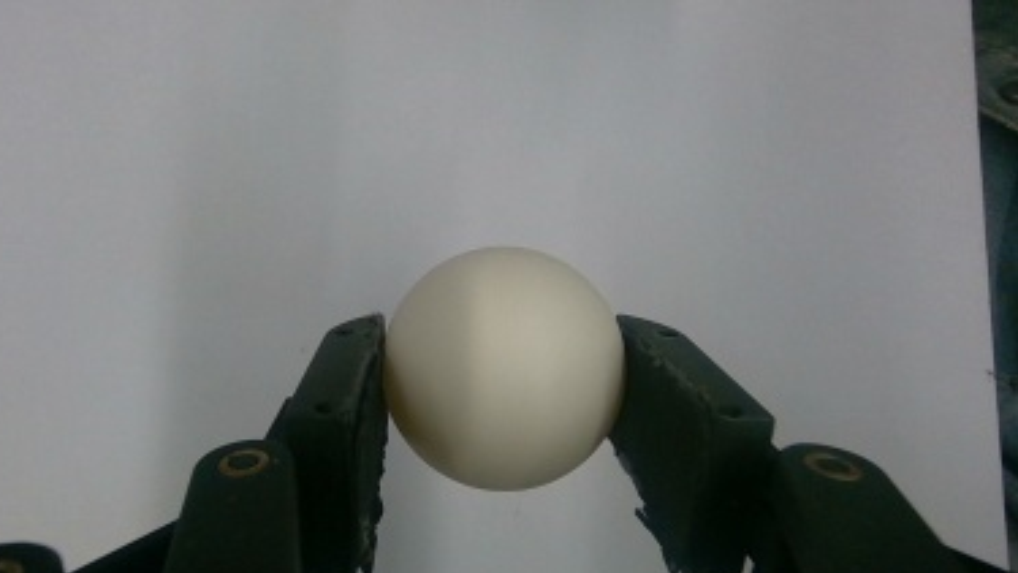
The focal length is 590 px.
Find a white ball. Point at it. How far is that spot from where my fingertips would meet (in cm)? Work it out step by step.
Where the fingertips would meet: at (498, 365), depth ≈ 11.4 cm
White ball: at (500, 346), depth ≈ 7.7 cm
Forward = object depth - fingertip depth = 7.7 - 11.4 = -3.7 cm
Right of the fingertips ≈ -0.3 cm
Down from the fingertips ≈ -0.5 cm
Total distance = √(forward² + right² + down²) = √((-3.7)² + (-0.3)² + (-0.5)²) = 3.7 cm
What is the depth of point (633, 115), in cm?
23.5
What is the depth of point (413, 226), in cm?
24.2
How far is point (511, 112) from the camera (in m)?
0.24
